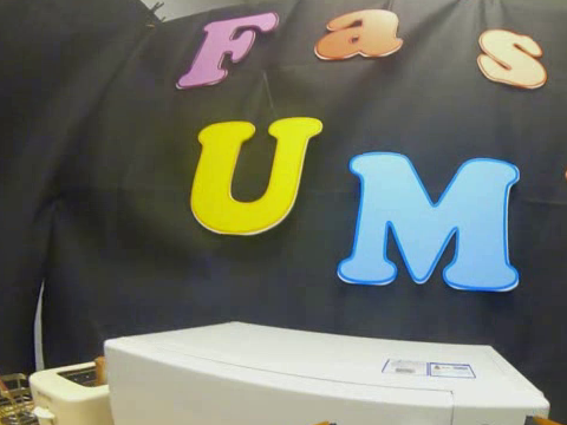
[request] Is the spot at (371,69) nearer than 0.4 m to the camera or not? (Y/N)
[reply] N
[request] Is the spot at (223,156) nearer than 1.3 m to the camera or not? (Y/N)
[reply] Y
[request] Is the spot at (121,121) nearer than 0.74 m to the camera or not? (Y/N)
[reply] N
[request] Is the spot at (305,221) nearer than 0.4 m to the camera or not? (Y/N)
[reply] N
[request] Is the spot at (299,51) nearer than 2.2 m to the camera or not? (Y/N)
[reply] Y
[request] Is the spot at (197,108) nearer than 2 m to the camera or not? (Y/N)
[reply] Y
